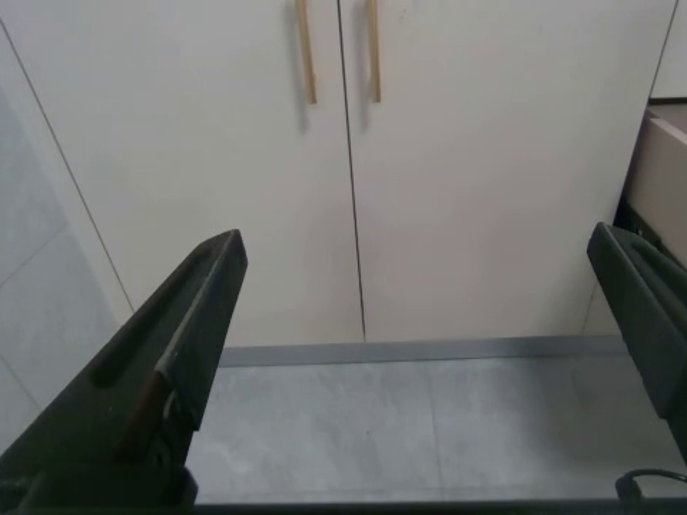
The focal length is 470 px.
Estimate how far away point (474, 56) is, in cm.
59.1
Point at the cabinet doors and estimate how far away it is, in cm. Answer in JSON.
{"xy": [344, 158], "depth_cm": 67.1}
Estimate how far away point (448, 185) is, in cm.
70.4
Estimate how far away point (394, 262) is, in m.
0.791
